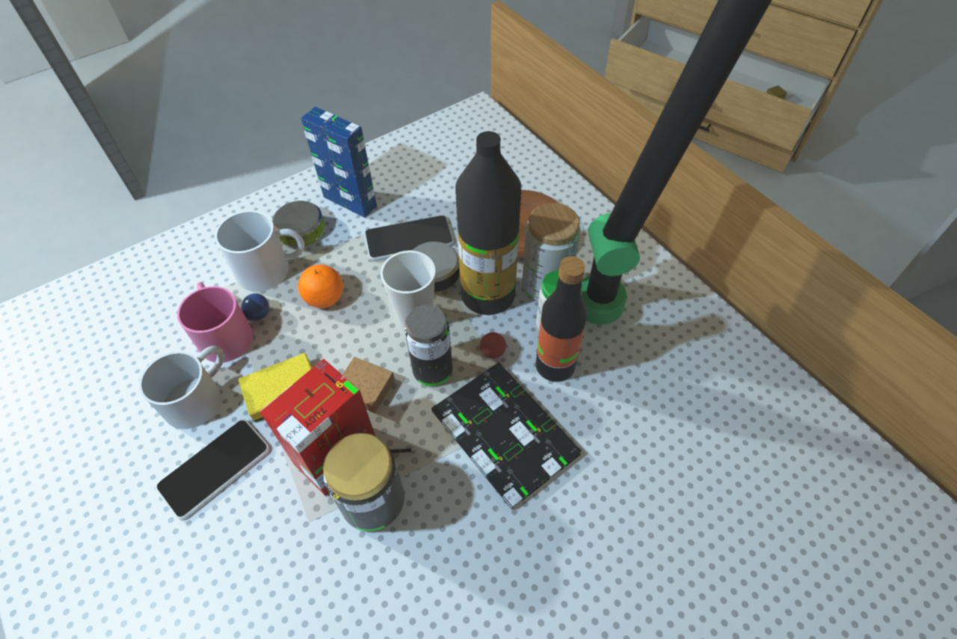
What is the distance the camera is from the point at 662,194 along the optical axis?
106.0 cm

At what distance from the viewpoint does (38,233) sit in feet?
6.829

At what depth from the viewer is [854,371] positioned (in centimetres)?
90.0

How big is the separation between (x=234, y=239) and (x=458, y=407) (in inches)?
18.40

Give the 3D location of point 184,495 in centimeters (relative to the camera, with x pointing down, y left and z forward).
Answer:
(23.2, 38.7, 83.7)

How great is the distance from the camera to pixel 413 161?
1214mm

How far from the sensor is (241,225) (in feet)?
3.369

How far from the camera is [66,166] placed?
7.435ft

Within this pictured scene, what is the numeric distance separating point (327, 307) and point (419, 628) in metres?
0.491

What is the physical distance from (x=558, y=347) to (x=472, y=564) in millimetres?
299

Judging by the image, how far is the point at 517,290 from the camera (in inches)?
40.75

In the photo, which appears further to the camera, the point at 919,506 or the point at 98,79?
the point at 98,79

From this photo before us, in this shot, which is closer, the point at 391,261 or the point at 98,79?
the point at 391,261

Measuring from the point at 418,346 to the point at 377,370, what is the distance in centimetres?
10.9

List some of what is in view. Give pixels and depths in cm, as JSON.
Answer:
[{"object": "jar", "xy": [548, 243], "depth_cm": 90.6}, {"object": "phone", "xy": [407, 236], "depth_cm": 109.3}]

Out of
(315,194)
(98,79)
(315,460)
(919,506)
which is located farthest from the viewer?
(98,79)

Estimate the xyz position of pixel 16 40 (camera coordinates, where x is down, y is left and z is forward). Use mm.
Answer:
(-1083, 1795, 2474)

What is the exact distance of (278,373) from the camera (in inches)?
36.19
